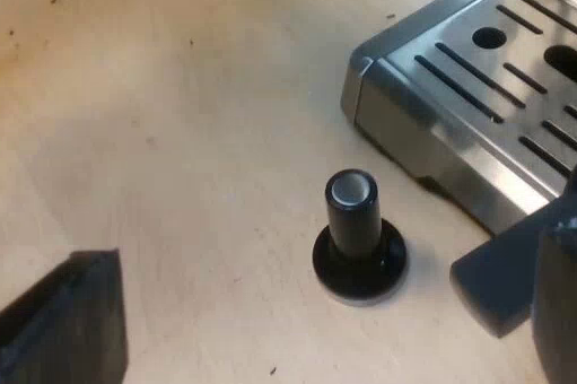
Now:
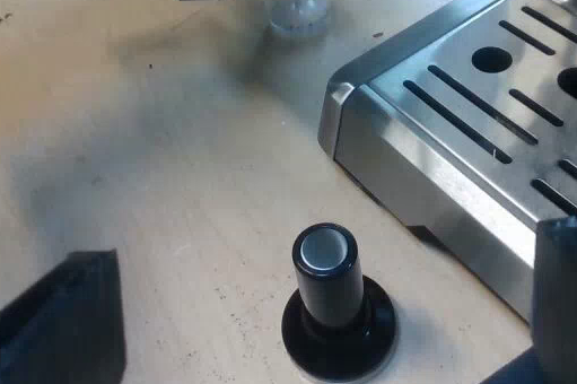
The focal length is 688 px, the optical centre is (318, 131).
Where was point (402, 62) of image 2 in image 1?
[413, 40]
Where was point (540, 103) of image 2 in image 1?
[529, 74]
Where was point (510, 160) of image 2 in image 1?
[502, 121]
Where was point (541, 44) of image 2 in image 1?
[531, 25]
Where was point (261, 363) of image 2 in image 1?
[295, 286]
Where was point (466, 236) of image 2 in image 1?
[466, 184]
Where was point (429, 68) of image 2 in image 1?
[436, 45]
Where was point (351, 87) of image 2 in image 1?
[370, 60]
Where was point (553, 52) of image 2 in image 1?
[541, 32]
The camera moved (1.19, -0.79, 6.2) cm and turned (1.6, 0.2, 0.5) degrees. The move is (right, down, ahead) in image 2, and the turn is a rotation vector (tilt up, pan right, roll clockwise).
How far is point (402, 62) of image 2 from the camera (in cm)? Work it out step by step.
In image 1: (413, 40)
Lens distortion: small
With the camera's turn undone = (413, 40) rotated by (-1.6, -0.2, -0.5) degrees = (410, 59)
Disparity in x = 410 - 402 = 8 px, too small to triangulate
Depth by eye ≈ 33.8 cm
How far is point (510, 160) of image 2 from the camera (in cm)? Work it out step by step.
In image 1: (502, 121)
Lens distortion: small
With the camera's turn undone = (502, 121) rotated by (-1.6, -0.2, -0.5) degrees = (499, 139)
Disparity in y = 139 - 160 = -21 px
Pixels from centre = 139 - 131 = 8 px
Depth = (focal length * move down - pixels from centre * move ahead) / disparity = (688 * (-0.79) - 8 * 6.2) / (-21) = (-543.52 - 49.6) / (-21) = -593.12 / (-21) = 28.2 cm
